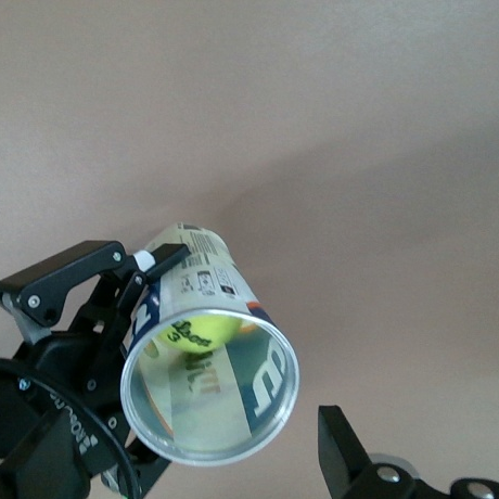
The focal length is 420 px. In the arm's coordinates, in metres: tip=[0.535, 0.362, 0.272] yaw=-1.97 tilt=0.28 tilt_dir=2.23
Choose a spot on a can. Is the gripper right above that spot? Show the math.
Can: pixel (204, 409)
Where the gripper would land: (217, 332)
Offset right in the picture: about -0.001 m
Offset up in the picture: about -0.020 m
Picture right, in the arm's axes = (cos(yaw), sin(yaw)) = (cos(-1.97), sin(-1.97)) = (-0.389, -0.921)
Picture up, in the arm's axes = (-sin(yaw), cos(yaw)) = (0.921, -0.389)
Move = offset right * picture right + offset up * picture up = -0.001 * (-0.389, -0.921) + (-0.020) * (0.921, -0.389) = (-0.018, 0.009) m
Target = tip + move = (0.535, 0.362) + (-0.018, 0.009) = (0.517, 0.371) m
Length of the move = sqrt((-0.018)^2 + 0.009^2) = 0.02012 m
Lined up (within 0.02 m)? 0.02012 >= 0.02, so no
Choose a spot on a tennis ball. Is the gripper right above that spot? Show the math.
Tennis ball: pixel (202, 333)
Where the gripper would land: (217, 332)
Offset right in the picture: about -0.008 m
Offset up in the picture: about -0.001 m
Picture right, in the arm's axes = (cos(yaw), sin(yaw)) = (cos(-1.97), sin(-1.97)) = (-0.389, -0.921)
Picture up, in the arm's axes = (-sin(yaw), cos(yaw)) = (0.921, -0.389)
Move = offset right * picture right + offset up * picture up = -0.008 * (-0.389, -0.921) + (-0.001) * (0.921, -0.389) = (0.002, 0.008) m
Target = tip + move = (0.535, 0.362) + (0.002, 0.008) = (0.537, 0.370) m
Length of the move = sqrt(0.002^2 + 0.008^2) = 0.008 m
Lined up (within 0.02 m)? 0.008 < 0.02, so yes
